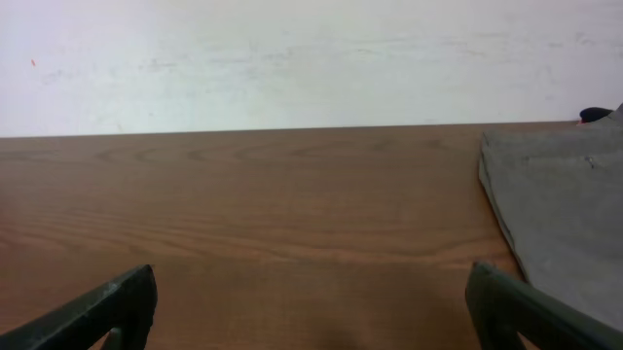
The spot at (561, 170) or the spot at (403, 331), which one's closer?
Answer:
The spot at (403, 331)
Using depth, how far is the spot at (583, 18) from the spot at (403, 331)? Report lengths in centimetres.
Answer:
52.8 cm
Need depth of the spot at (531, 45) from the camera. Report lengths in centimetres.
Answer:
49.0 cm
camera to the spot at (430, 261) distance pls
Report lengths in centimetres.
Answer:
31.4 cm
Tell me the distance from the viewpoint to the spot at (583, 18). Report lengths in centimetres.
Answer:
46.3 cm
